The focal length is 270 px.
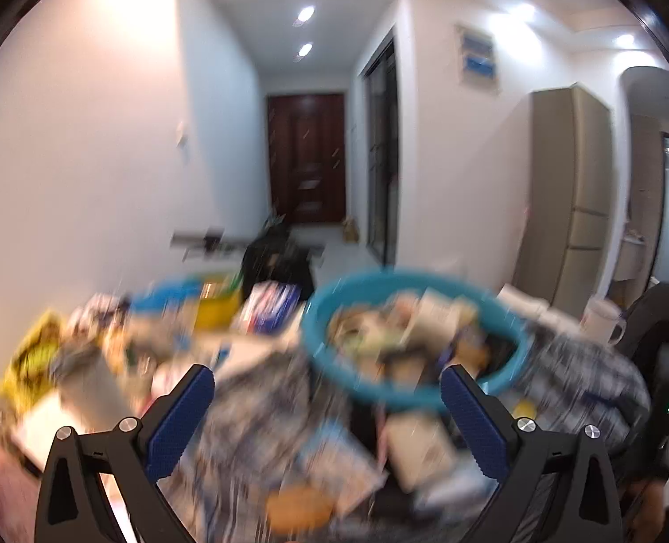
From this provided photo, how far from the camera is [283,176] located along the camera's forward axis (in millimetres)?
3900

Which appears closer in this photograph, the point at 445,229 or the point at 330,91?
the point at 445,229

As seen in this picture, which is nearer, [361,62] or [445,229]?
[445,229]

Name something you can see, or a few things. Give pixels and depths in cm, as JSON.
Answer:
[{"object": "basin", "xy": [413, 338], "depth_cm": 36.1}]

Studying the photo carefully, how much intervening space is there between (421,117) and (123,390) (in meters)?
1.758

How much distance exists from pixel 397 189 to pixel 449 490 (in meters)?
2.326

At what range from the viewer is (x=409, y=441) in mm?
223

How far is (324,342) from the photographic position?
402 mm

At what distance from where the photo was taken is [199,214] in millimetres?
1374

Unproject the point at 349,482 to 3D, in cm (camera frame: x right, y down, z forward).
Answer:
(1.5, 19.3, 19.5)

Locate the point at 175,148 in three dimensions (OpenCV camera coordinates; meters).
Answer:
(-0.740, -0.594, 1.033)

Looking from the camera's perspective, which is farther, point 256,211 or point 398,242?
point 256,211

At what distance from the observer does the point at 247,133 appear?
2492 mm

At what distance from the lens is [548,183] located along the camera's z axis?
1.349m

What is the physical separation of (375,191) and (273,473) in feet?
9.578

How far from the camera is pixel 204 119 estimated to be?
1332 millimetres

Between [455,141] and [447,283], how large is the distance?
1.353 meters

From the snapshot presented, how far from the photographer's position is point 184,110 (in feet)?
3.470
